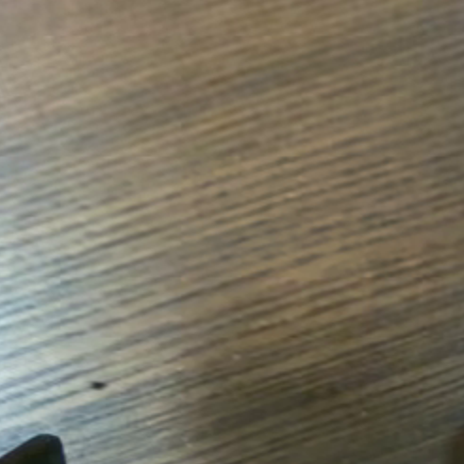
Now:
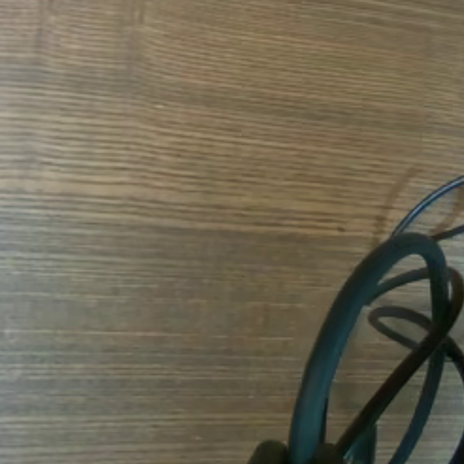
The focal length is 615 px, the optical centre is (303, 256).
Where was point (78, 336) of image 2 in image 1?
out of view
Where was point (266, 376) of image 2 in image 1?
out of view
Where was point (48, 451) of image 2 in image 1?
out of view
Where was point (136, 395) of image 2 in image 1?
out of view
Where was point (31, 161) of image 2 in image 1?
out of view
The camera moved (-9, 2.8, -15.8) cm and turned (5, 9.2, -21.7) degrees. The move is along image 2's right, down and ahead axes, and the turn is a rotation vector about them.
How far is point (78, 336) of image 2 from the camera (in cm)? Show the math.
Same point in image 1: out of view, so can't triangulate
Estimated depth ≈ 24.9 cm
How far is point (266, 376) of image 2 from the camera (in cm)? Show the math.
Same point in image 1: out of view, so can't triangulate
Estimated depth ≈ 26.9 cm
